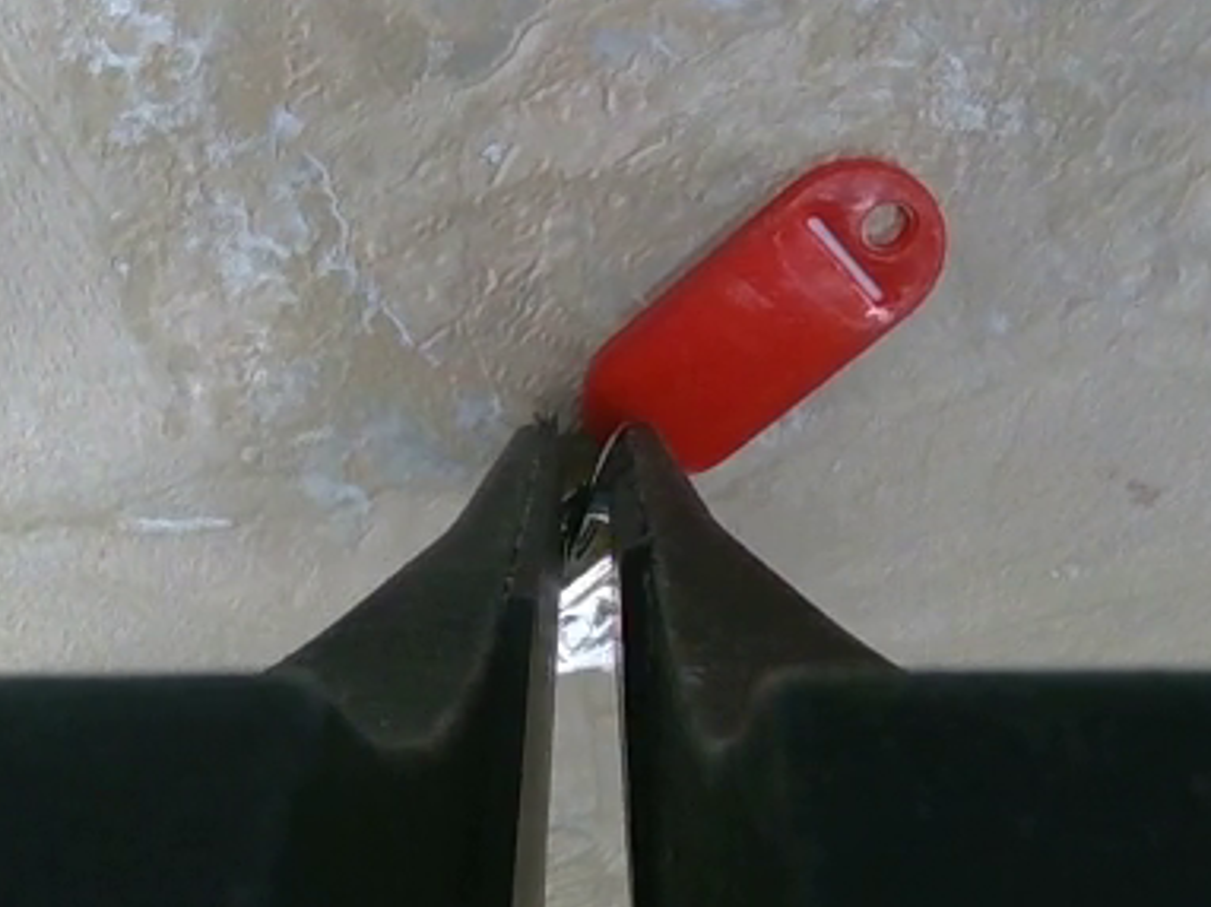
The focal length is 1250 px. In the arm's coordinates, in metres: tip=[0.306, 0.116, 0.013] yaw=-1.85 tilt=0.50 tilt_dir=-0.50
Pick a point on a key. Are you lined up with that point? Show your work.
Key: at (771, 309)
Going straight down, the gripper lands at: (604, 443)
Offset right in the picture: about 0.018 m
Offset up in the picture: about 0.020 m
Picture right, in the arm's axes = (cos(yaw), sin(yaw)) = (cos(-1.85), sin(-1.85)) = (-0.276, -0.961)
Picture up, in the arm's axes = (-sin(yaw), cos(yaw)) = (0.961, -0.276)
Move = offset right * picture right + offset up * picture up = 0.018 * (-0.276, -0.961) + 0.020 * (0.961, -0.276) = (0.014, -0.023) m
Target = tip + move = (0.306, 0.116) + (0.014, -0.023) = (0.320, 0.093) m
Length of the move = sqrt(0.014^2 + (-0.023)^2) = 0.027 m
Lined up (within 0.02 m)? 0.027 >= 0.02, so no
